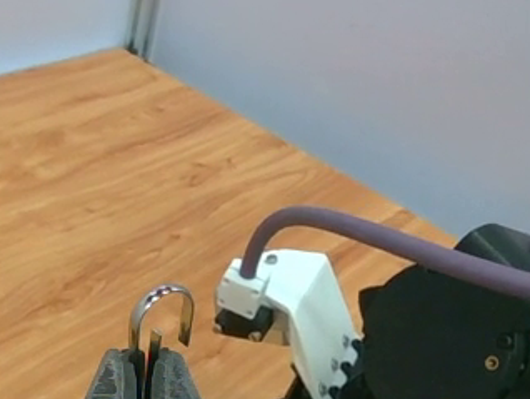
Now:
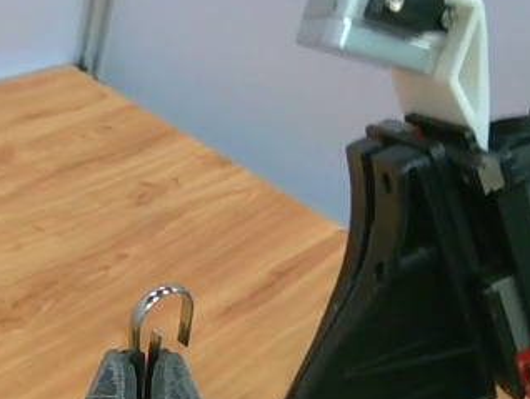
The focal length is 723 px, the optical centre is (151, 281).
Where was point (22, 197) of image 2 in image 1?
[73, 179]
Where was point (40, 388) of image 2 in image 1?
[93, 369]
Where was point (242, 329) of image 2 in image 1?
hidden
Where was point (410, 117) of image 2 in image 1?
moved
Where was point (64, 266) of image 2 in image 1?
[115, 247]
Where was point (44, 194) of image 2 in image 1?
[94, 176]
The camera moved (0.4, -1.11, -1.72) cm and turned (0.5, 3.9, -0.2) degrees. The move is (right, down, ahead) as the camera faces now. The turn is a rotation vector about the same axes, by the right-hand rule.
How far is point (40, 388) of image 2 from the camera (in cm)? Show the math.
Match in image 1: (93, 369)
Lens distortion: small
With the camera's turn undone = (93, 369) rotated by (-0.5, -3.9, 0.2) degrees = (43, 376)
Disparity in y = 376 - 388 = -12 px
Pixels from centre = 376 - 281 = 95 px
Depth = (focal length * move down - pixels from centre * move ahead) / disparity = (723 * (-1.11) - 95 * (-1.72)) / (-12) = (-802.53 - (-163.4)) / (-12) = -639.13 / (-12) = 53.3 cm
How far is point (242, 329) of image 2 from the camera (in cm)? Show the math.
Match in image 1: hidden, so can't triangulate
Depth by eye ≈ 63.9 cm
